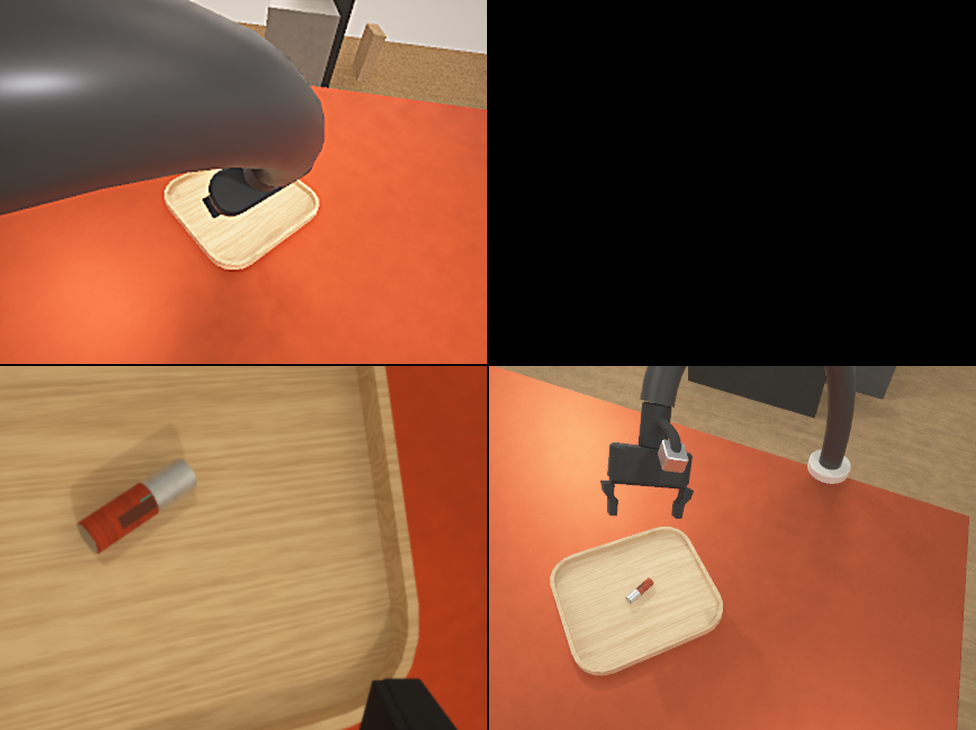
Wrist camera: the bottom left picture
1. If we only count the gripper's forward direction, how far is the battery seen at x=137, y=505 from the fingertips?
Approximately 12.0 cm.
